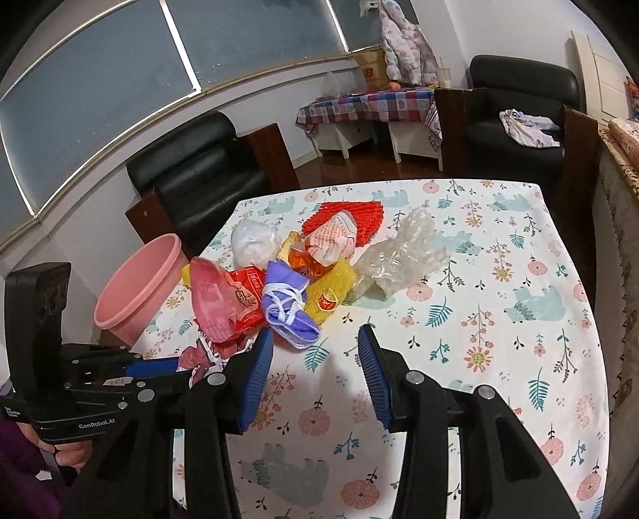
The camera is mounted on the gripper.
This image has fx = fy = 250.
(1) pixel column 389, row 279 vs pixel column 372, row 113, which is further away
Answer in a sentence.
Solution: Ranking pixel column 389, row 279 and pixel column 372, row 113 by depth, the farther comes out as pixel column 372, row 113.
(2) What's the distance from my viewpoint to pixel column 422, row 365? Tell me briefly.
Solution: Pixel column 422, row 365 sits 15.5cm from the camera.
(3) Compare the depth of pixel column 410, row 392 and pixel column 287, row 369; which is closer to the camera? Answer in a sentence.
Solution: Of the two, pixel column 410, row 392 and pixel column 287, row 369, the one nearest the camera is pixel column 410, row 392.
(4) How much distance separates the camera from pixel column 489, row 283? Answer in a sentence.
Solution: From where the picture was taken, pixel column 489, row 283 is about 18.2cm away.
